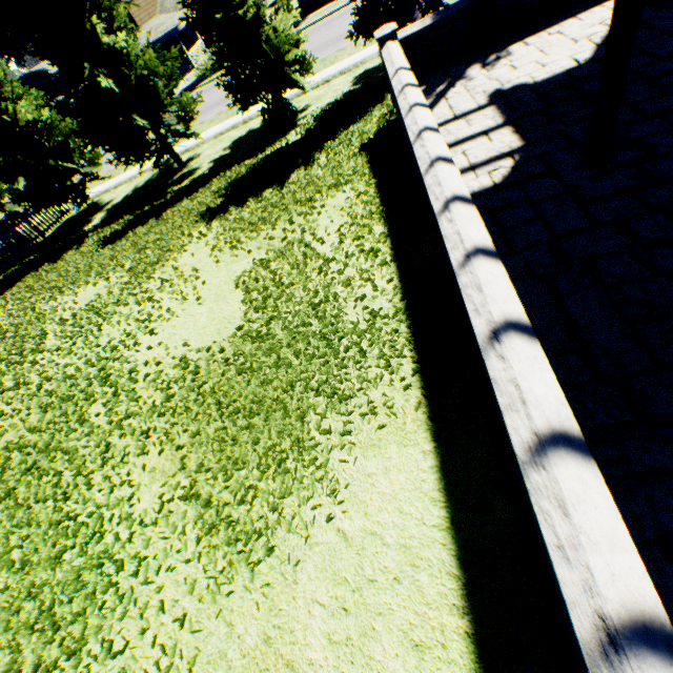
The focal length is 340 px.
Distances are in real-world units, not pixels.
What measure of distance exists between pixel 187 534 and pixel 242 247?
503 centimetres

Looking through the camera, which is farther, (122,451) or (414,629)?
(122,451)

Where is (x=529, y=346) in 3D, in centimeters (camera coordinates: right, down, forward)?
(127, 7, 222)

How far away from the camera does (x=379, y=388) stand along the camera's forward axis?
3.49 metres

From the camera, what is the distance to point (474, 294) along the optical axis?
8.55ft

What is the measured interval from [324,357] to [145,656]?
3086 millimetres

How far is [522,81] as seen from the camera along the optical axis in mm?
5594

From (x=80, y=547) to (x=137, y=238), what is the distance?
28.8 feet

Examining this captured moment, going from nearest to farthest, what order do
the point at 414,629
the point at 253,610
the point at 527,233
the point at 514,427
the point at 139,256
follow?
1. the point at 514,427
2. the point at 414,629
3. the point at 253,610
4. the point at 527,233
5. the point at 139,256

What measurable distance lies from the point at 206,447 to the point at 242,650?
184 cm

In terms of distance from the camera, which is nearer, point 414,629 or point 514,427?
point 514,427

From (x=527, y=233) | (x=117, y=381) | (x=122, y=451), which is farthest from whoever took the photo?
(x=117, y=381)

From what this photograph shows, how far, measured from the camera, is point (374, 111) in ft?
29.9

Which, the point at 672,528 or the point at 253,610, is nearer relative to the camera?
the point at 672,528

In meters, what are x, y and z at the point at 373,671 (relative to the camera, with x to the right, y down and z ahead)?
(0.25, 2.26, 2.28)

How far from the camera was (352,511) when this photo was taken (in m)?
2.89

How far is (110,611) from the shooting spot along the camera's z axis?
10.4ft

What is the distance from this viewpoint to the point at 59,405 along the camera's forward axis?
18.3 feet

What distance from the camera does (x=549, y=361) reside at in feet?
9.54

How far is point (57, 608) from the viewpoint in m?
3.46

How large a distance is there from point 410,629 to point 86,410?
5.34 meters

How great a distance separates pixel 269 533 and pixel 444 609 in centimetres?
154

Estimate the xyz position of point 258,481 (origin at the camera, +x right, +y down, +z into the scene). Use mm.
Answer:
(-780, 1439, 3350)
